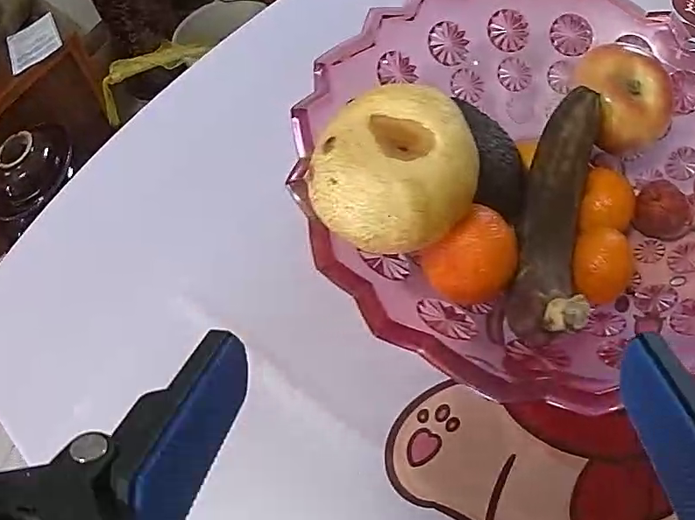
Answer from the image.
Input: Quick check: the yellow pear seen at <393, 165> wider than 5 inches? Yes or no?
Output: No
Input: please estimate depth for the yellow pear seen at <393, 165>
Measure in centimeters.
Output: The yellow pear seen at <393, 165> sits about 19.9 centimeters away.
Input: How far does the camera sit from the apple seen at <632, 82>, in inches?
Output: That's 11.2 inches.
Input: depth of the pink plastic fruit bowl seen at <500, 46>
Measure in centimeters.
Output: The depth is 34.2 centimeters.
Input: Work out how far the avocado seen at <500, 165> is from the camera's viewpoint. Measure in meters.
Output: Approximately 0.263 meters.
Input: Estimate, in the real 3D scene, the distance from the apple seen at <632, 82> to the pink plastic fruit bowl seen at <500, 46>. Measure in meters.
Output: About 0.095 meters apart.
